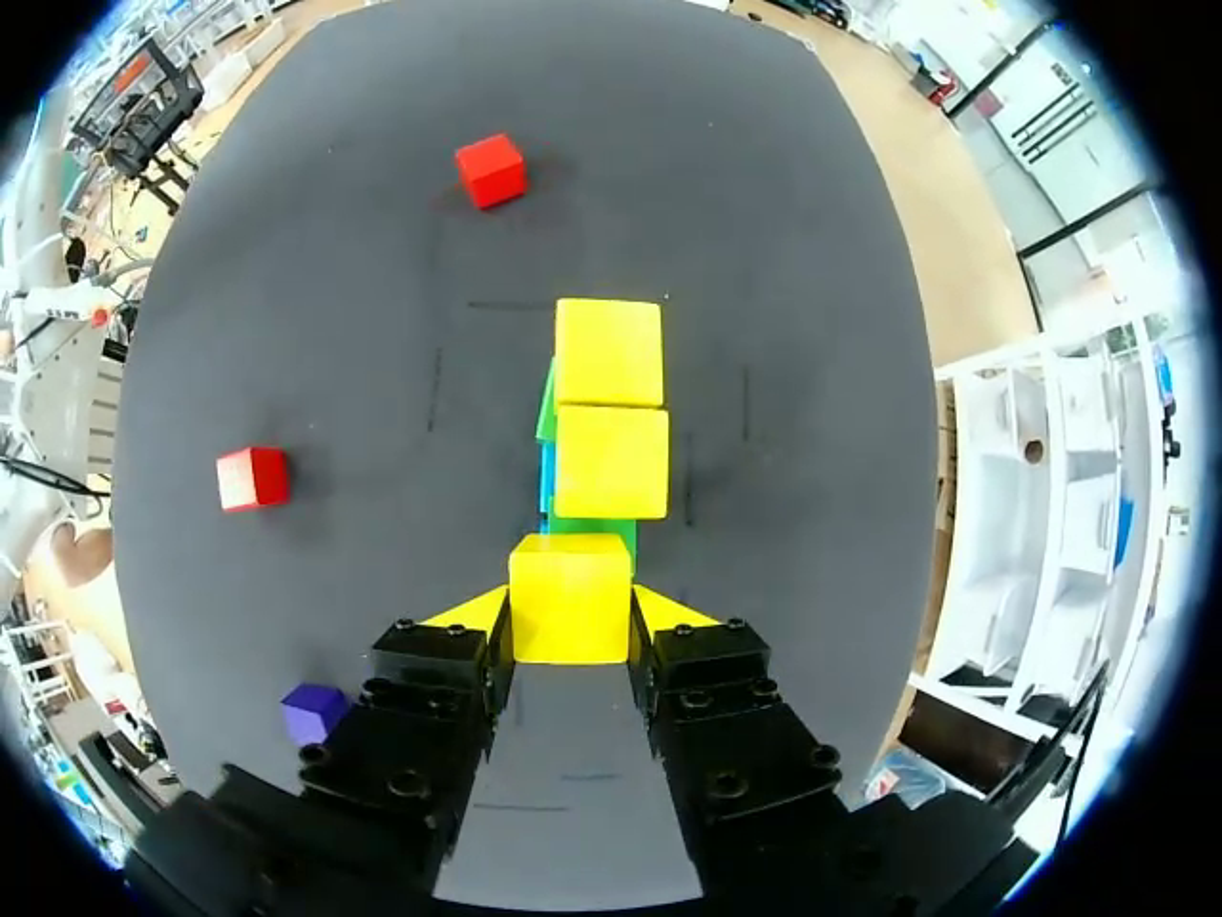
Find the true width of the yellow cube at (608, 339).
0.030 metres

From the camera, how far is the yellow cube at (608, 339)?
0.110 metres

Could you tell me how far apart the purple cube at (316, 707) and the red cube at (489, 163) really are?
0.311 metres

